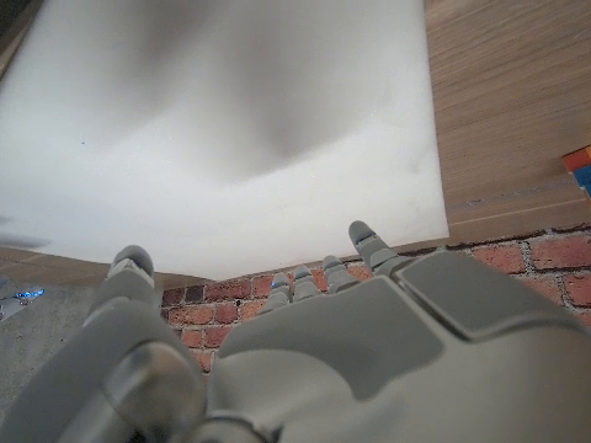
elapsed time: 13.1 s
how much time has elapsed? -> 13.1 seconds have elapsed.
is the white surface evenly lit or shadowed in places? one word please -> shadowed
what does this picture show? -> a grey robot hand in front of a large white flat object lying on a wood-grain surface, with a red brick pattern behind the fingers.
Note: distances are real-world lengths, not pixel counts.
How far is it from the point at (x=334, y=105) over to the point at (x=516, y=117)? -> 173 millimetres
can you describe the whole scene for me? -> a grey robotic hand reaches in from the bottom of the view toward a big white sheet or slab on a wood-grain surface. there's a red brick pattern below the edge of the wood and a plain grey area at the lower left. a bit of something orange and blue pokes in at the right edge.
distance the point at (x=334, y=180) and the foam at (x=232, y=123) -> 138 millimetres
